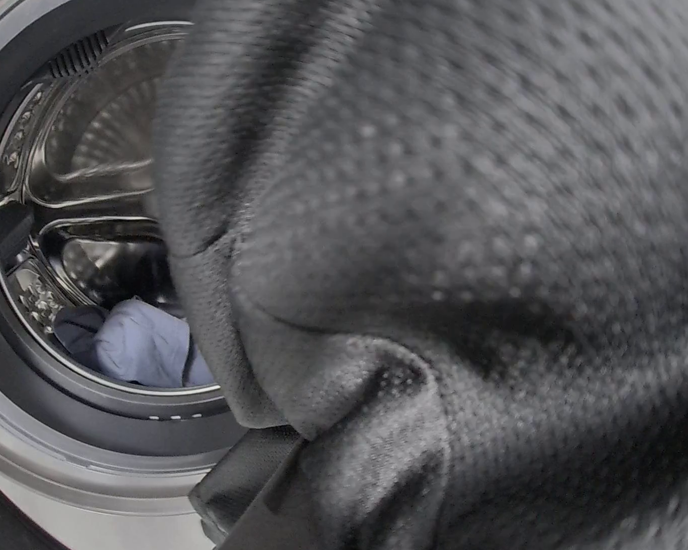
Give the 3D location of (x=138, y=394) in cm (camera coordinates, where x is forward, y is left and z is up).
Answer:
(18.6, 18.7, -10.9)

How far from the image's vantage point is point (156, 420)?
179 millimetres

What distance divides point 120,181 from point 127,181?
11mm

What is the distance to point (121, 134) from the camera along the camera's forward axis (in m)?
0.253

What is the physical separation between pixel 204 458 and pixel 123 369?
0.464ft

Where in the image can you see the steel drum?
(81, 187)

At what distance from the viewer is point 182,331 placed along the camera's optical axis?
30.9 centimetres

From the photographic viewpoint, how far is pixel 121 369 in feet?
0.701

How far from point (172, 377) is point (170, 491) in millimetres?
133

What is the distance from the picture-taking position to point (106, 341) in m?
0.231

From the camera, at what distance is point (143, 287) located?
0.389 m

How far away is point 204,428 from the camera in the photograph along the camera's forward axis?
188 mm

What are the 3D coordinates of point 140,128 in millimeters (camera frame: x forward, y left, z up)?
(262, 267, 194)

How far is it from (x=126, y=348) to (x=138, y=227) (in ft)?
0.597

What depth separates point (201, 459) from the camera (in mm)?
161
